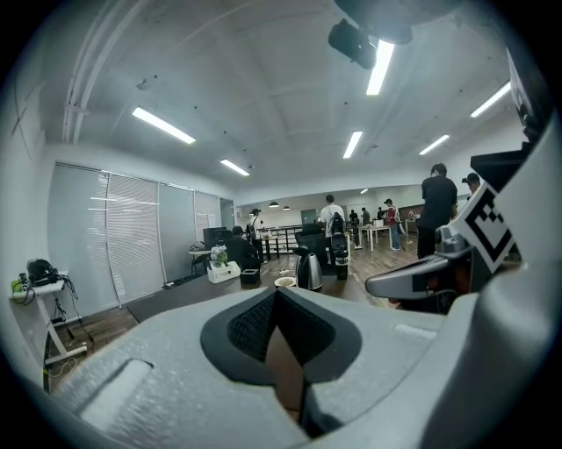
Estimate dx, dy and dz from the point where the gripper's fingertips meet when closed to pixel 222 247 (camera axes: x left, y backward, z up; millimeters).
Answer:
(458, -924, -154)

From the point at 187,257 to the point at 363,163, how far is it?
6.236 meters

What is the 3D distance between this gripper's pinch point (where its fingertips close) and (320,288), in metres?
0.717

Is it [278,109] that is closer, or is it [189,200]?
[278,109]

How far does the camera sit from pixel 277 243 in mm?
4627

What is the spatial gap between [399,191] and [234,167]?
6208mm

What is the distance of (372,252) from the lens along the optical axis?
12.184 feet

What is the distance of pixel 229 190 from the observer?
5.126m

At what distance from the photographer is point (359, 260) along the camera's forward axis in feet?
10.318

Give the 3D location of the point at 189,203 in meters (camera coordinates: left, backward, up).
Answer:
(2.426, -3.246, 0.541)

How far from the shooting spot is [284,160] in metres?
4.757

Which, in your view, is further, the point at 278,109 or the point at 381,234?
the point at 381,234

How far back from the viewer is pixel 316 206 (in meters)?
5.125

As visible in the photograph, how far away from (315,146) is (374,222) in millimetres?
3383

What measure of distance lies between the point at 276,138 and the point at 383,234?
5680mm

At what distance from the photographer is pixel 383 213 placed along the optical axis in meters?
4.332

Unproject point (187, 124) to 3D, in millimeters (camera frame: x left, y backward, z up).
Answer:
(2071, -2292, 2259)

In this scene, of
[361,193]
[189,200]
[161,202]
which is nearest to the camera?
[161,202]

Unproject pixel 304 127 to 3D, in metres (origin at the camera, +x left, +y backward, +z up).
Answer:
(-0.749, -3.201, 2.661)

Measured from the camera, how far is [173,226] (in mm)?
2711

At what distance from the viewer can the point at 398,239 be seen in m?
3.534

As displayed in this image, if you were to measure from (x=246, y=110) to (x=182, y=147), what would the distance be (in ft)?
6.406

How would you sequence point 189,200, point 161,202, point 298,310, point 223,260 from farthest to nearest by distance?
point 189,200 > point 161,202 > point 223,260 > point 298,310

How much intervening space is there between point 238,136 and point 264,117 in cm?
100.0

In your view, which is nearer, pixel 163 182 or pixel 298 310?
pixel 298 310

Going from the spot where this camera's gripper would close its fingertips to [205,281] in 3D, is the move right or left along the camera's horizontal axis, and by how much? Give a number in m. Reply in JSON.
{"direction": "left", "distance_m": 0.587}

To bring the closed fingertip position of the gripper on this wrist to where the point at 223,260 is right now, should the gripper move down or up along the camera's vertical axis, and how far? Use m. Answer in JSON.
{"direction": "down", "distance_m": 0.268}
